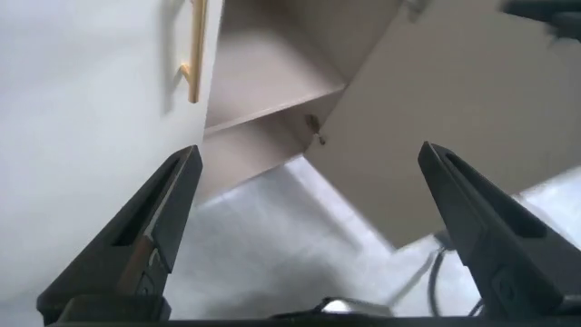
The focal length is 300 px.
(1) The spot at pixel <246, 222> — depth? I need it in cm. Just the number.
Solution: 85.3
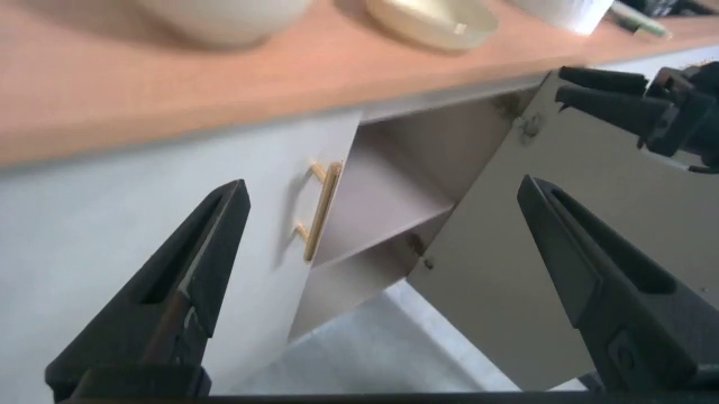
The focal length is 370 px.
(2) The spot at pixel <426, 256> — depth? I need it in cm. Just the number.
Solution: 90.1
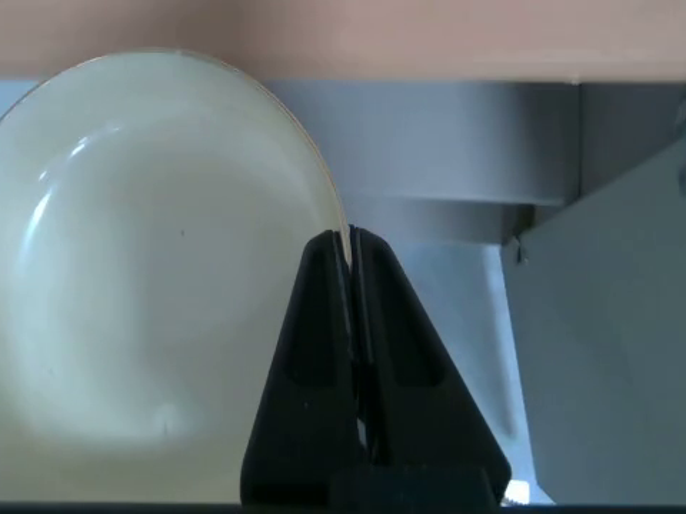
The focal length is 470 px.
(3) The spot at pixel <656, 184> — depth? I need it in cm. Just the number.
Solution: 36.6
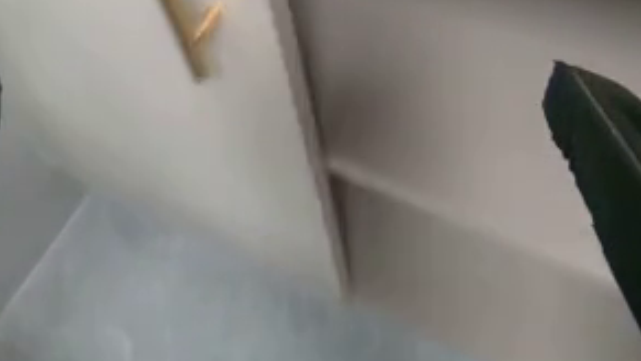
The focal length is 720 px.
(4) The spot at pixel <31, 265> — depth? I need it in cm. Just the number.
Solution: 97.7
